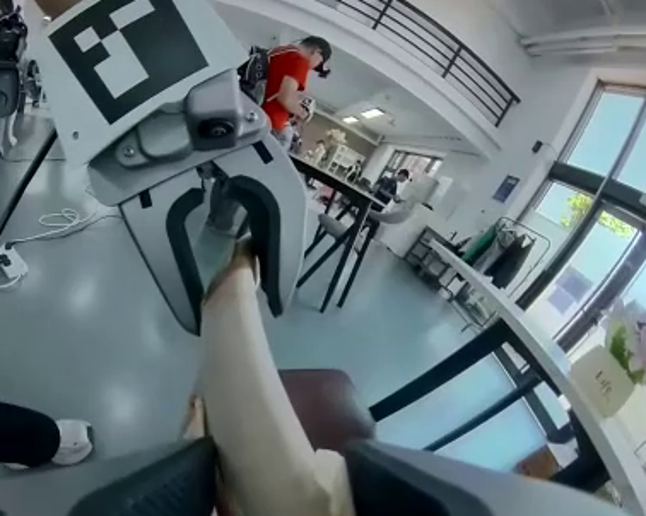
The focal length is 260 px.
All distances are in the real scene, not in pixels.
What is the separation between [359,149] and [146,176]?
19.142 feet

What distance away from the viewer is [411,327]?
84.47 inches

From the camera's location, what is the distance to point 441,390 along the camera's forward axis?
1517mm

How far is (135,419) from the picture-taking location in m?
0.499

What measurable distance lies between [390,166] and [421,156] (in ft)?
2.147

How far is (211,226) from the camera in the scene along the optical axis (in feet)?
5.664

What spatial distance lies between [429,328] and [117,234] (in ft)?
8.432

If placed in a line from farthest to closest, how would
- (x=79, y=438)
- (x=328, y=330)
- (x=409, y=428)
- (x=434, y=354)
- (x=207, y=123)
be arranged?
(x=434, y=354) → (x=328, y=330) → (x=409, y=428) → (x=79, y=438) → (x=207, y=123)

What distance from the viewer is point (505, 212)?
3327mm

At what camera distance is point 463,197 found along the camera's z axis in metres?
4.033

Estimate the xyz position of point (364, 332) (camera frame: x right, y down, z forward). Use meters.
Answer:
(0.283, 0.479, 1.650)

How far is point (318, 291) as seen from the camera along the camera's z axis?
70.29 inches

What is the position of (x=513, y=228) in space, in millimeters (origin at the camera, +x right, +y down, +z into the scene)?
(2510, -488, 3173)

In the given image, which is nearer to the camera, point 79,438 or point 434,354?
point 79,438

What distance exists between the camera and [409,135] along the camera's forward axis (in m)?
5.270

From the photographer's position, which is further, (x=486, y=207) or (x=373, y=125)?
(x=373, y=125)

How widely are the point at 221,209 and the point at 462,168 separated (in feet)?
13.719

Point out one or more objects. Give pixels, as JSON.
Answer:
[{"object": "pale pot", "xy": [602, 383]}]
